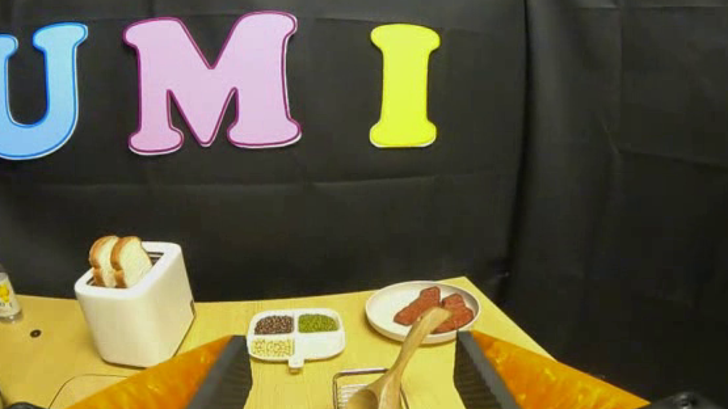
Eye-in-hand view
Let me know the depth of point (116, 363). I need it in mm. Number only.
554

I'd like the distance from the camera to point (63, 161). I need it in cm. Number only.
72.2

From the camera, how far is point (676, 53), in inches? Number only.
29.0

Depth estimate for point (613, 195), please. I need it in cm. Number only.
92.3

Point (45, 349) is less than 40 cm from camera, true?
No.

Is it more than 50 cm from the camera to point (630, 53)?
Yes.

